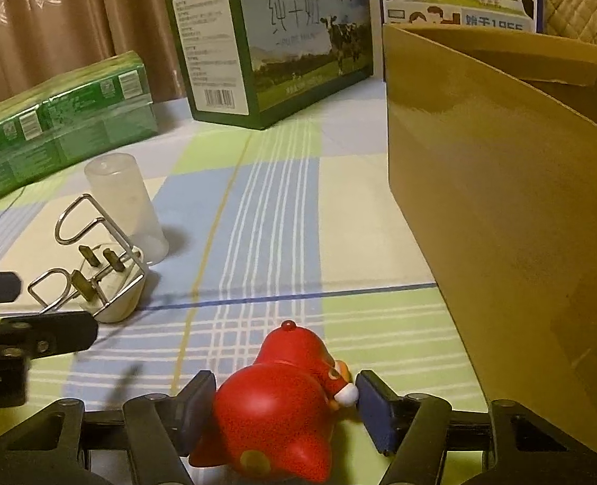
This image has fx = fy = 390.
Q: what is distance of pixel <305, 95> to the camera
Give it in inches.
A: 18.7 inches
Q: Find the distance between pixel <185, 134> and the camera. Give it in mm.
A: 459 millimetres
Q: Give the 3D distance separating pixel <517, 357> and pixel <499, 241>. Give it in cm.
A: 4.2 centimetres
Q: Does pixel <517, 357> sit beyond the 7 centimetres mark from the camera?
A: Yes
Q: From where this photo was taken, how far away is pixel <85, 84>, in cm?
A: 39.9 centimetres
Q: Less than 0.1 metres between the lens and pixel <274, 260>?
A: No
